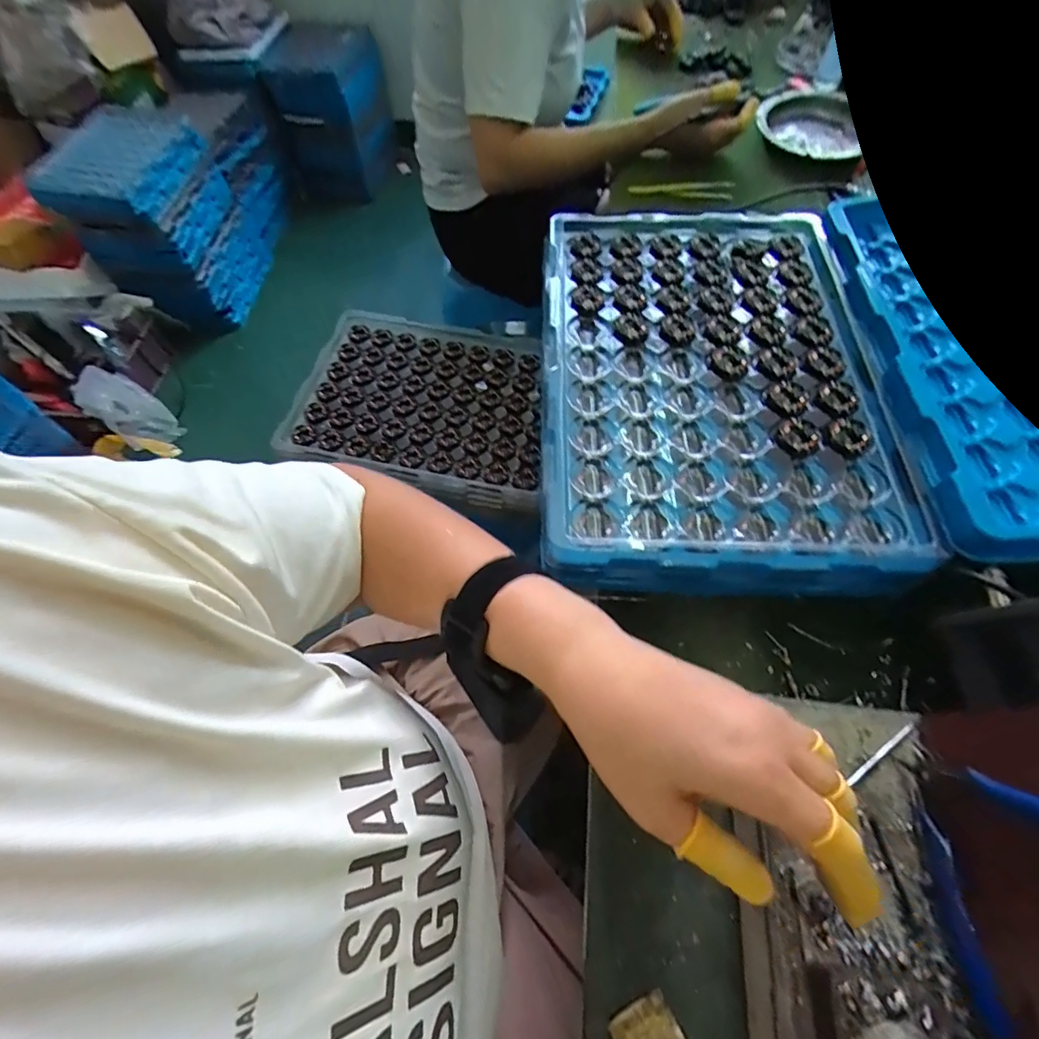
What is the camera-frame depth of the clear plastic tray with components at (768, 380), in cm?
42.8
